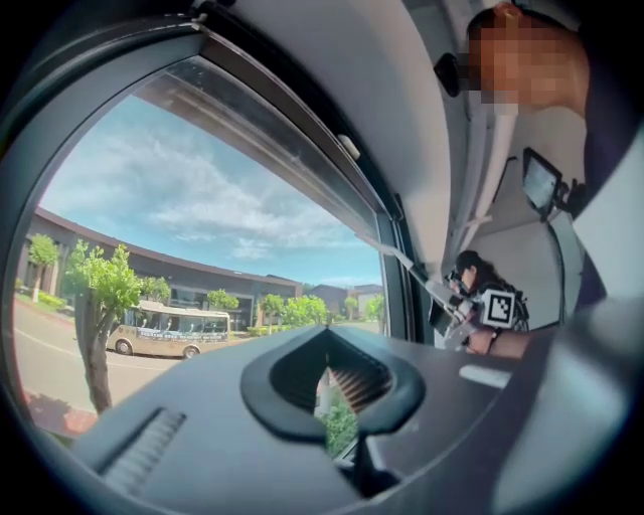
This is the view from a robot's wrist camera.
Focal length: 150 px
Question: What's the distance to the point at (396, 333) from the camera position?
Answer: 46.5 centimeters

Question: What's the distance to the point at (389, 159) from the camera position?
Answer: 46.7 centimeters

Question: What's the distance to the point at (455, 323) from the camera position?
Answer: 23.1 centimeters

